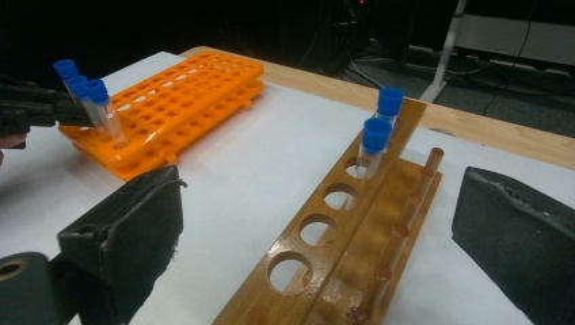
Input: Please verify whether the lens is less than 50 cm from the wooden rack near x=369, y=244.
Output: Yes
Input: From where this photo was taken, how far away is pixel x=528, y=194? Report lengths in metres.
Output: 0.069 m
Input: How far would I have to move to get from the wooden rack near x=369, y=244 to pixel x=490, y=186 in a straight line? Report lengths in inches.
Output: 6.9 in
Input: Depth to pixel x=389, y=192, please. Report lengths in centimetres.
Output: 27.6 cm
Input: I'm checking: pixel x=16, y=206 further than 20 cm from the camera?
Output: Yes
